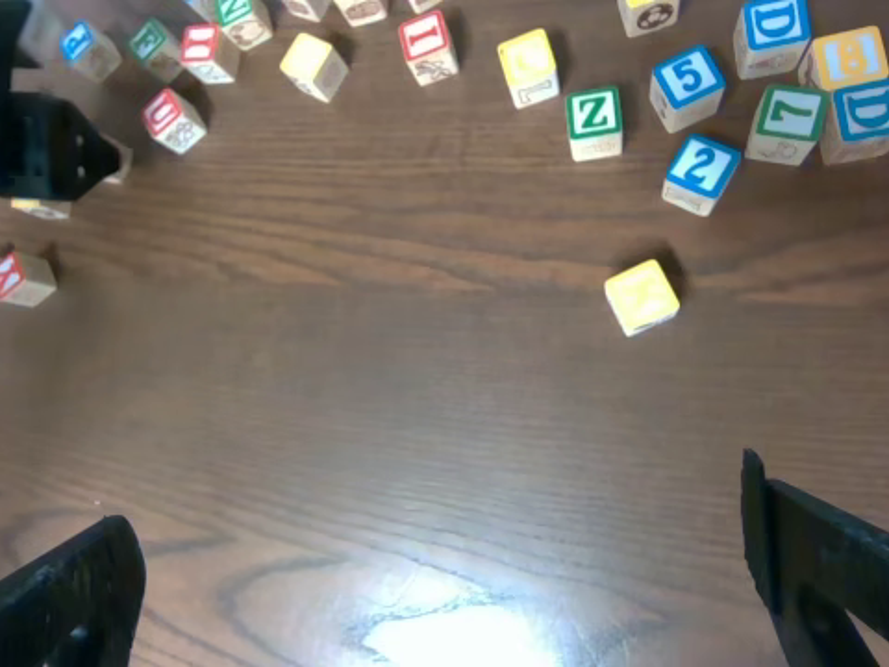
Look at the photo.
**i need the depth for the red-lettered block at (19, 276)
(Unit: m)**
0.46 m

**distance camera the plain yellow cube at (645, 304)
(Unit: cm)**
32 cm

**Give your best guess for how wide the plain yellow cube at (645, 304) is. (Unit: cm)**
3 cm

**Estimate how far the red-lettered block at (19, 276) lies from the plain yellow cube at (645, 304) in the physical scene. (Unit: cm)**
46 cm

